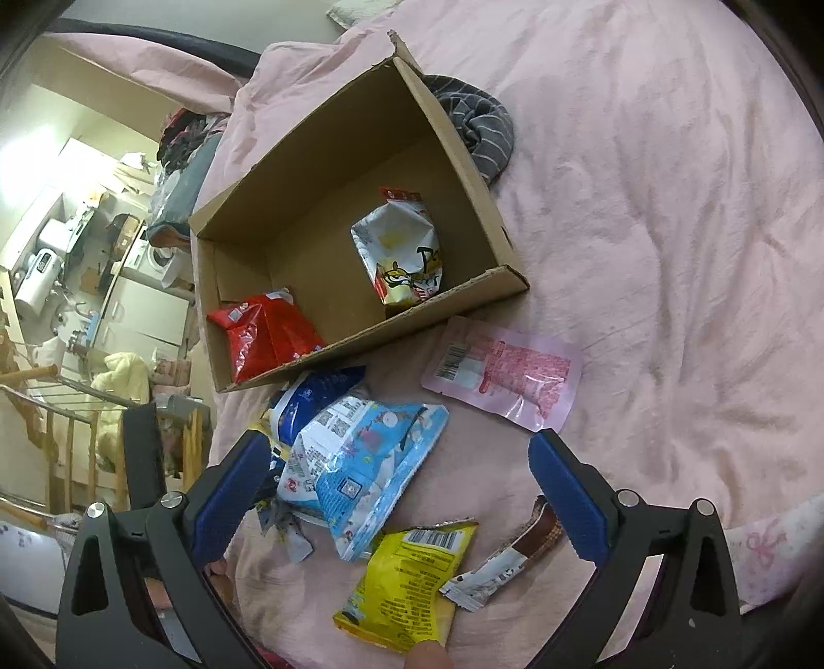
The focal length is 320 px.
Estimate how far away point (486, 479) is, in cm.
18.5
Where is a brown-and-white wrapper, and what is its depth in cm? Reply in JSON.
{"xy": [508, 556], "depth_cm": 13.4}
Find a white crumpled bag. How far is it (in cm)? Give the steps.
Location: (399, 252)
Edge pixels: (364, 266), (435, 232)
Span in the image = sqrt((435 - 364)**2 + (266 - 232)**2) = 79 px
Physical span ~ 5.2 cm
Distance = focal length * physical span / span in the image = 320 * 5.2 / 79 = 21.1 cm
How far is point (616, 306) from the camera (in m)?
0.166
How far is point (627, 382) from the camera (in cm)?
14.8
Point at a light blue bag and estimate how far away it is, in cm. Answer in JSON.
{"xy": [361, 463], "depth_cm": 17.8}
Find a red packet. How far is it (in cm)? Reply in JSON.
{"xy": [268, 335], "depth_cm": 28.1}
